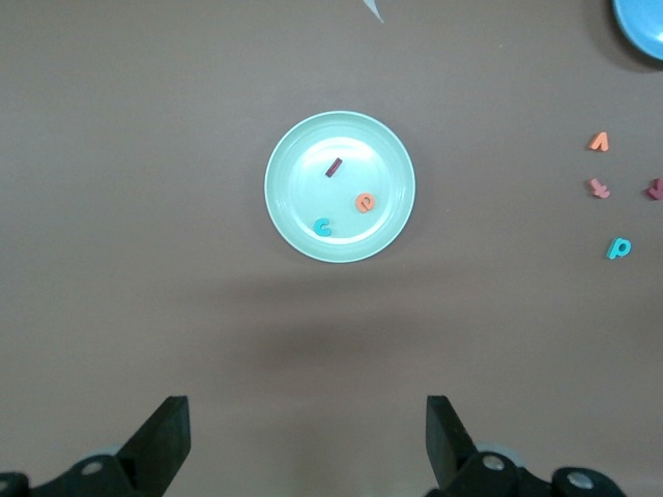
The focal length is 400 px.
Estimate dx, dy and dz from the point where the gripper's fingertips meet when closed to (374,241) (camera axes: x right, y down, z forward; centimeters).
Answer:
(6.4, -7.8, 38.2)

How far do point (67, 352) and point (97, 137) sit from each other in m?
0.313

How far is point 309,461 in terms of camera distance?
616 mm

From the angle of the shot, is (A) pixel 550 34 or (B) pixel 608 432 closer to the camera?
(A) pixel 550 34

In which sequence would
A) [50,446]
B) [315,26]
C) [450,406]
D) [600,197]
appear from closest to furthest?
[450,406] < [315,26] < [600,197] < [50,446]

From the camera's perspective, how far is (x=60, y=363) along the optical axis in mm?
583

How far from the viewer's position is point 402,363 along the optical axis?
0.593 meters

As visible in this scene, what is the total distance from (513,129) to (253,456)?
0.609 meters

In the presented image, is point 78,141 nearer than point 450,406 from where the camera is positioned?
No

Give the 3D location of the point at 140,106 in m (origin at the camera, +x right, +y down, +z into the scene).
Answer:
(-0.257, -0.194, 0.527)

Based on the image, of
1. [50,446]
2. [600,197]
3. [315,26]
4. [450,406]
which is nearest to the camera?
[450,406]

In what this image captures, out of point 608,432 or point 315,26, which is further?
point 608,432

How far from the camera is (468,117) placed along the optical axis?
0.538 meters

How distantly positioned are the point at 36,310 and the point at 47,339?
0.045 metres

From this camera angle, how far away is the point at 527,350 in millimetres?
594

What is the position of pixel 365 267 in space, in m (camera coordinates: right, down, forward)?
(0.043, 0.021, 0.569)

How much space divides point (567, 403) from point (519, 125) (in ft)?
1.385

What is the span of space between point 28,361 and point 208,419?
274mm

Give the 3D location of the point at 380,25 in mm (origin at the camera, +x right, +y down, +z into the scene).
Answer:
(60, -295, 517)

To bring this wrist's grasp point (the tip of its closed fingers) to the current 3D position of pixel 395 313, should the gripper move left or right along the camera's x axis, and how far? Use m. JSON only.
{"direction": "right", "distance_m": 0.098}

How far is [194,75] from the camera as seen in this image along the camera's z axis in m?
0.522

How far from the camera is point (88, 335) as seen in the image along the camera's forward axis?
0.577 metres

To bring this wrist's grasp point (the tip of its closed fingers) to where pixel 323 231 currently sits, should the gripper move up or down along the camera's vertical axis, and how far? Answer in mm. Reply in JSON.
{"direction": "up", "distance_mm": 92}

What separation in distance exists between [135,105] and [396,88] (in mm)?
346

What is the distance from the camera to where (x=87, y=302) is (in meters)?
0.569

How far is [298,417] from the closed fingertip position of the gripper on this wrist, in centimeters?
48.0

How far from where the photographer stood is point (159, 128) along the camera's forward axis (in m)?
0.532
